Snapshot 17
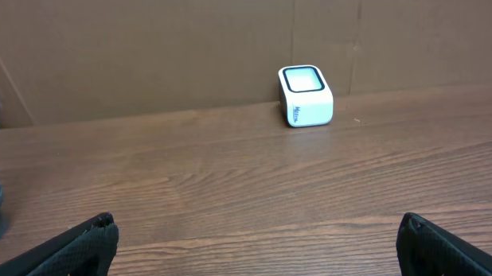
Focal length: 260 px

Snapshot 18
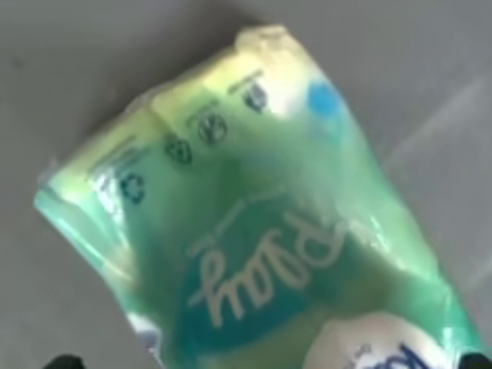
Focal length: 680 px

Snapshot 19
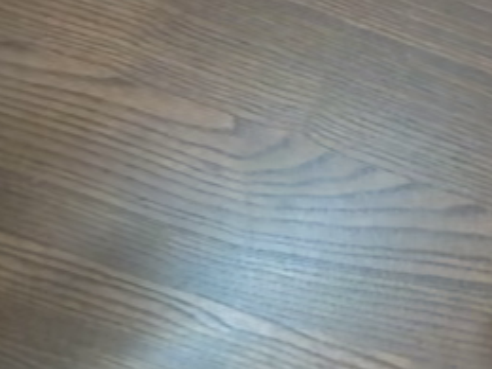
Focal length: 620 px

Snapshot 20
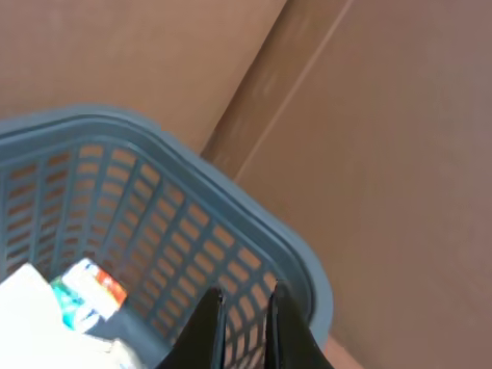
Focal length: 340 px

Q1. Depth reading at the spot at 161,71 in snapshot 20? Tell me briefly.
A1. Around 18.5in.

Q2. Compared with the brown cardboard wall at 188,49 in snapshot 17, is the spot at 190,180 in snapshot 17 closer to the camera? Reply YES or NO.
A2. YES

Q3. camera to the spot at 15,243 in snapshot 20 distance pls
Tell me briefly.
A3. 13.5in.

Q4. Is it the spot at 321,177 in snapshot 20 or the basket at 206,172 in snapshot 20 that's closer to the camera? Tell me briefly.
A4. The basket at 206,172 in snapshot 20 is nearer the lens.

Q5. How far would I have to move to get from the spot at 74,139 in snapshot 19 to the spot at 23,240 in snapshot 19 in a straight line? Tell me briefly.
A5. Estimated: 3.0in.

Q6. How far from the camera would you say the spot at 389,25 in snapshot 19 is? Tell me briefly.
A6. 17.8in from the camera.

